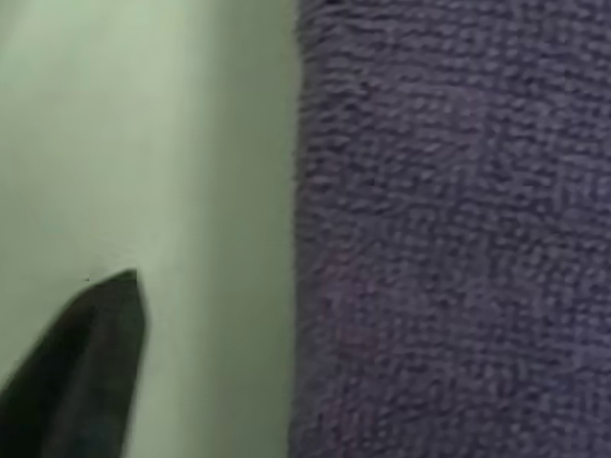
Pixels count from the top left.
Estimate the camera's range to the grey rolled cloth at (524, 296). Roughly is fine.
The depth is 0.09 meters.
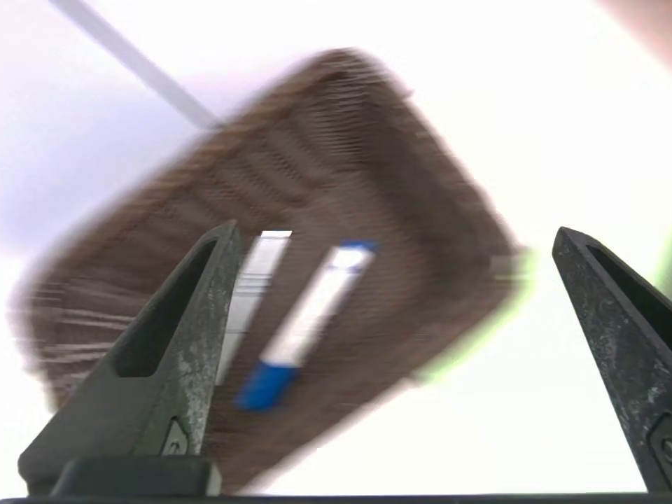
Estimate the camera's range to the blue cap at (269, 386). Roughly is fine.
The depth is 0.35 meters.
